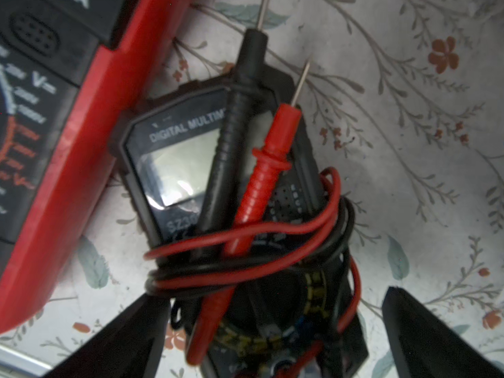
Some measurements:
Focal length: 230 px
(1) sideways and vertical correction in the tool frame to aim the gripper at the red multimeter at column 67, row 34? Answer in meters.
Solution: Move 0.066 m left and 0.091 m up.
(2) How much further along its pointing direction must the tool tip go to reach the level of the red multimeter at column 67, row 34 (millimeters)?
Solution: About 17 mm, forward only.
